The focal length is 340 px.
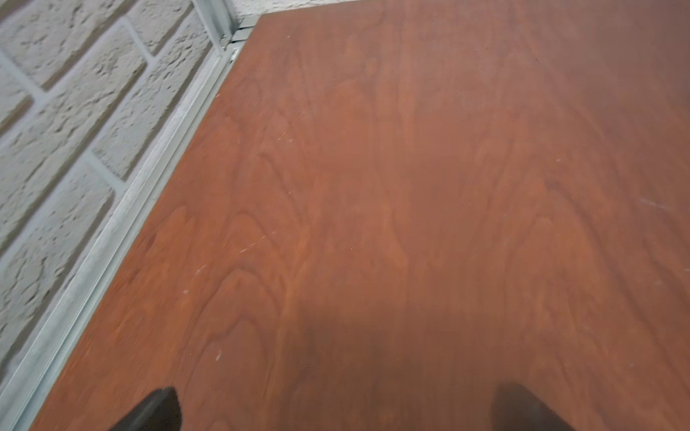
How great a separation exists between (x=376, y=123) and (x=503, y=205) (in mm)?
106

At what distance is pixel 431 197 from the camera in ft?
0.668

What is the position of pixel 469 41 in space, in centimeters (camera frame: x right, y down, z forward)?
(10.6, -13.9, 28.3)

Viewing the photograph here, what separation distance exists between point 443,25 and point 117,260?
0.333 meters

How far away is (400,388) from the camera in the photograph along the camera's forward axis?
5.96 inches

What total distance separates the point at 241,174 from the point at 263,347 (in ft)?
0.410

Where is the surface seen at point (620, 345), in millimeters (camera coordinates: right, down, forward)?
(116, 51, 144)

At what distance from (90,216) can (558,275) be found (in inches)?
13.08

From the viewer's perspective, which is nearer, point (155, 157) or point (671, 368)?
point (671, 368)

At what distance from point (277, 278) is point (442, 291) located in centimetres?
9.1

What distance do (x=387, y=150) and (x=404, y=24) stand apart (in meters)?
0.154

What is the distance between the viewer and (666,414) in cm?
13.0

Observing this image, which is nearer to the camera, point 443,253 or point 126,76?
point 443,253

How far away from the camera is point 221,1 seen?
0.408 metres

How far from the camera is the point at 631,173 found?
0.611ft

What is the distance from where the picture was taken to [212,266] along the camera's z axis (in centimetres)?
21.0

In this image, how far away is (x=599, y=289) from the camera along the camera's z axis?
0.518 feet

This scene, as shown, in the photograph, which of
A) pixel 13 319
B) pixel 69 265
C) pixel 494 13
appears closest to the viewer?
pixel 13 319

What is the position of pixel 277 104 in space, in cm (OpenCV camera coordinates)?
(-5.9, -9.1, 28.9)

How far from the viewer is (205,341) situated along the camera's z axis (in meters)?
0.183

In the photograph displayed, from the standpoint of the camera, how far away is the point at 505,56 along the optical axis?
0.859 feet

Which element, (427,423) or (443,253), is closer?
(427,423)

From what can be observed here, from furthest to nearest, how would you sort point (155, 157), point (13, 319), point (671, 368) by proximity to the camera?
point (155, 157)
point (13, 319)
point (671, 368)
